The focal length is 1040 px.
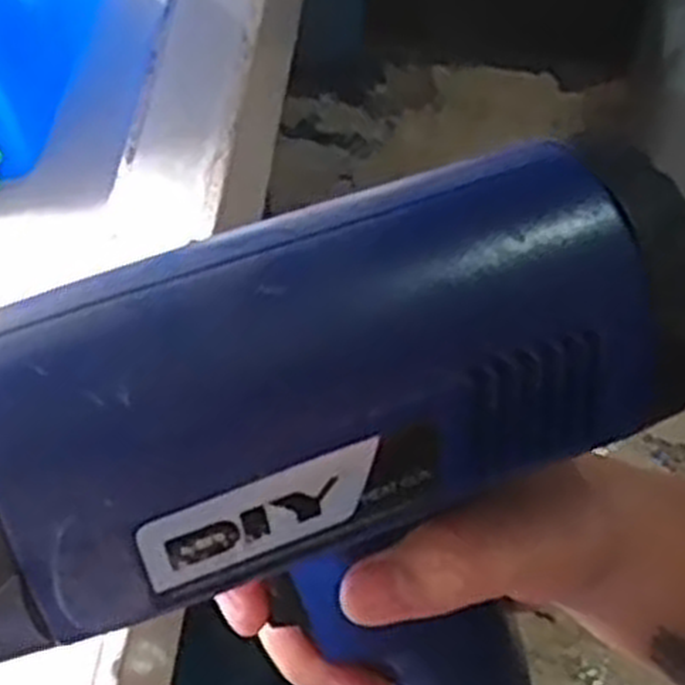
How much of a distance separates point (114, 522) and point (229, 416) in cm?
2.8

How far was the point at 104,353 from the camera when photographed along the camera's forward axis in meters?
0.19

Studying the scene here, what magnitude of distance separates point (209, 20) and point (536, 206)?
693 mm

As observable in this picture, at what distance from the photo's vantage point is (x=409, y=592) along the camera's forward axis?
0.778ft

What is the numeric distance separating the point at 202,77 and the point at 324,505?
2.239 ft

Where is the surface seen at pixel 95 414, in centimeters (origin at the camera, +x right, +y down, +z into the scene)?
(-4.3, 1.3, 18.6)

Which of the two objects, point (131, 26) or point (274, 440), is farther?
point (131, 26)

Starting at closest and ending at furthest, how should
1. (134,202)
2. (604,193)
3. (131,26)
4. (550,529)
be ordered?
(604,193), (550,529), (134,202), (131,26)

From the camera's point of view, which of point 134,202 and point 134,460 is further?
point 134,202

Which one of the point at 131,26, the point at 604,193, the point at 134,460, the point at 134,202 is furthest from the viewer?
the point at 131,26

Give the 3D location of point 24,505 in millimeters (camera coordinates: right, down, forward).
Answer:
(-55, 29, 182)

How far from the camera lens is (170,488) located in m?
0.19

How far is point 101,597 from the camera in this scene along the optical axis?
0.624 ft

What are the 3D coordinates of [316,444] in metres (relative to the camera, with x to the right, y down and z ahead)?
(-0.005, 0.019, 0.194)

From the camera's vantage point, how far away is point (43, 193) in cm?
89.4

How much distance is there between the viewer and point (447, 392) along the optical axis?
7.91 inches

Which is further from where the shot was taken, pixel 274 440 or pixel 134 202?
pixel 134 202

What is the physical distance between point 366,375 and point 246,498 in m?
0.03

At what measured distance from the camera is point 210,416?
19.0 centimetres

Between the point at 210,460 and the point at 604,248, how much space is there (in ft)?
0.29

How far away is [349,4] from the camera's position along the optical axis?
71.02 inches

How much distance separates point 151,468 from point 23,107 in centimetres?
69.3

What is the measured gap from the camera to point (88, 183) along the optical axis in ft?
3.08
